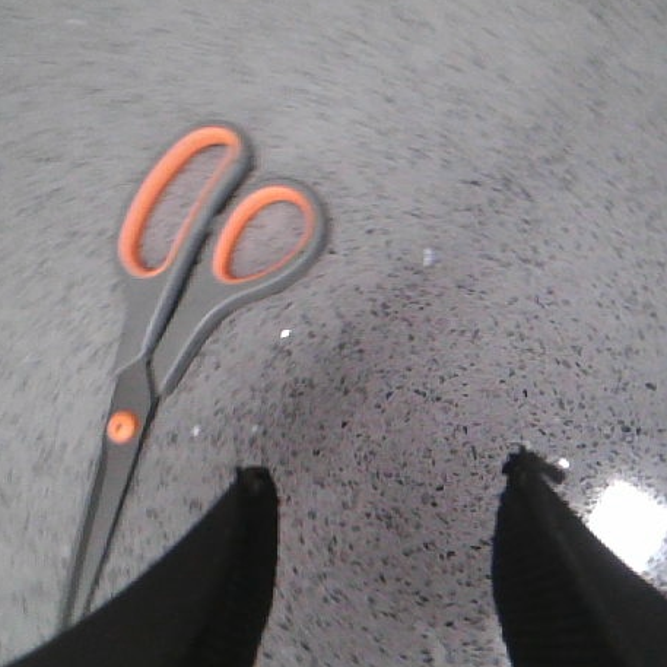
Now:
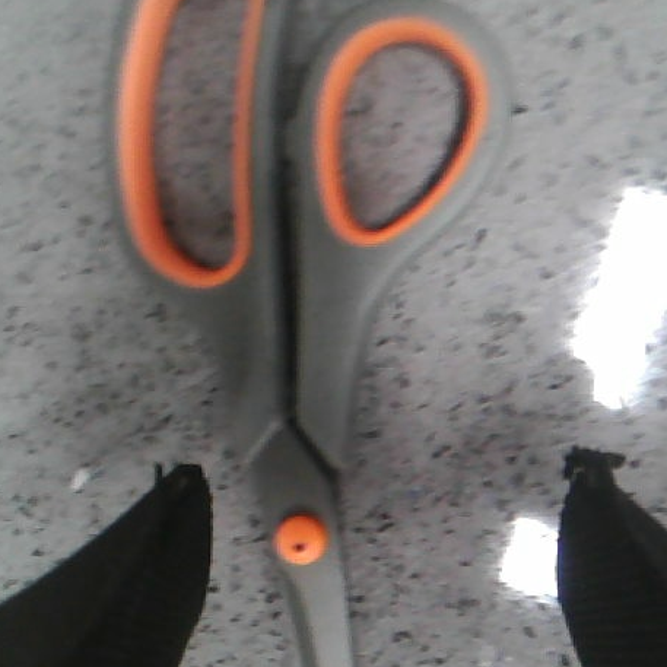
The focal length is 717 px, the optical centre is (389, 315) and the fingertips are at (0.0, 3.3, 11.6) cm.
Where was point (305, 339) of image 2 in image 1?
[174, 319]
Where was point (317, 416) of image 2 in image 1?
[162, 363]
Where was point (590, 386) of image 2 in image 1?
[310, 401]
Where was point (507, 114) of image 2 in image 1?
[319, 247]
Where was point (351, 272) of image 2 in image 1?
[212, 292]
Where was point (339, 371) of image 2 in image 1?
[184, 341]
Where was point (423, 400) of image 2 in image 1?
[222, 380]
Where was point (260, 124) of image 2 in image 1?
[203, 211]
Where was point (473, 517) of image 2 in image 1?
[220, 454]
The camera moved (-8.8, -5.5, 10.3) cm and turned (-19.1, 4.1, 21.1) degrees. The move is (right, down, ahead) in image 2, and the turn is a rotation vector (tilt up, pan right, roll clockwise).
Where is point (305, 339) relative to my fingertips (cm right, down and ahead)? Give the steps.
Match in image 1: (174, 319)
Lens distortion: small
Corrected for the turn = (174, 319) rotated by (19.1, -4.1, -21.1) degrees = (80, 169)
Disparity in x = 80 - 305 = -225 px
Pixels from centre = 80 - 389 = -309 px
Depth = (focal length · move right - pixels from centre · move ahead) / disparity = (717 · (-8.8) - (-309) · 10.3) / (-225) = (-6309.6 - (-3182.7)) / (-225) = -3126.9 / (-225) = 13.9 cm
Right of the camera = (x - centre x) · depth / focal length = (305 - 389) · 13.9 / 717 = -1.6 cm
Down from the camera = (y - centre y) · depth / focal length = (339 - 315) · 13.9 / 717 = 0.5 cm
From the fingertips = (right, down, depth) - fingertips = (-1.6, 0.5, 13.9) - (0.0, 3.3, 11.6) = (-1.6, -2.8, 2.3) cm
Between the fingers? no
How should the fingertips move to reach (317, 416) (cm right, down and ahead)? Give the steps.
Match in image 1: (162, 363)
Lens distortion: small
Corrected for the turn = (162, 363) rotated by (19.1, -4.1, -21.1) degrees = (91, 216)
Disparity in x = 91 - 317 = -226 px
Pixels from centre = 91 - 389 = -298 px
Depth = (focal length · move right - pixels from centre · move ahead) / disparity = (717 · (-8.8) - (-298) · 10.3) / (-226) = (-6309.6 - (-3069.4)) / (-226) = -3240.2 / (-226) = 14.3 cm
Right of the camera = (x - centre x) · depth / focal length = (317 - 389) · 14.3 / 717 = -1.4 cm
Down from the camera = (y - centre y) · depth / focal length = (416 - 315) · 14.3 / 717 = 2.0 cm
From the fingertips = (right, down, depth) - fingertips = (-1.4, 2.0, 14.3) - (0.0, 3.3, 11.6) = (-1.4, -1.3, 2.7) cm
Between the fingers? no
